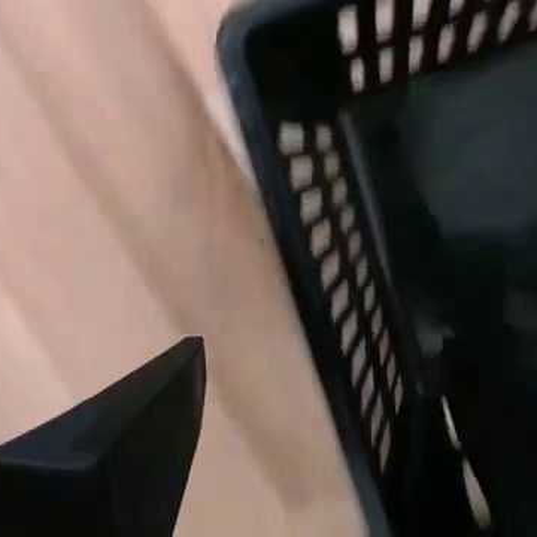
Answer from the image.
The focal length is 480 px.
How much approach distance remains between the fingertips and the black basket seen at x=527, y=224? (in cm) 3
Is it an upward or downward move in the gripper's image to point at the black basket seen at x=527, y=224? up
Looking at the image, how far left or right of the fingertips is the black basket seen at x=527, y=224? (in cm) 5 right
